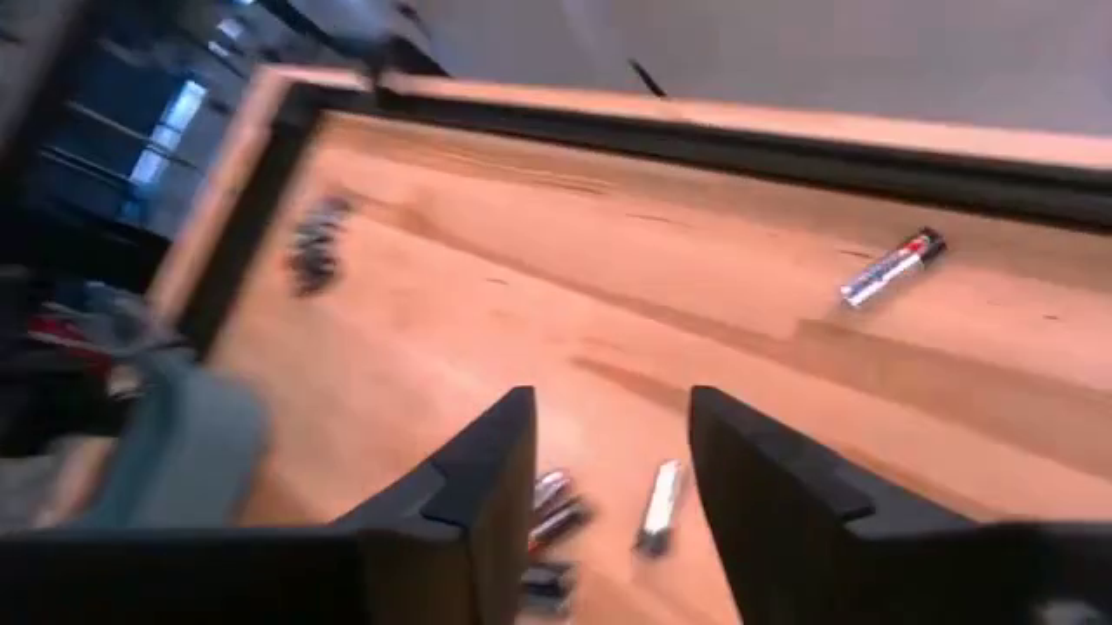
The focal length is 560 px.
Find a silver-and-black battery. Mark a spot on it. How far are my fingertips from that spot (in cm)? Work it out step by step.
Where the fingertips would meet: at (620, 407), depth ≈ 10.9 cm
Silver-and-black battery: at (654, 532), depth ≈ 29.3 cm
Ahead = object depth − fingertip depth = 29.3 − 10.9 = 18.4 cm
Right of the fingertips ≈ 3.5 cm
Down from the fingertips ≈ 9.6 cm
Distance = √(ahead² + right² + down²) = √(18.4² + 3.5² + 9.6²) = 21.0 cm
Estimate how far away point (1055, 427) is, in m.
0.226
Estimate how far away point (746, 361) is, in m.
0.296
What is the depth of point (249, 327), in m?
0.550
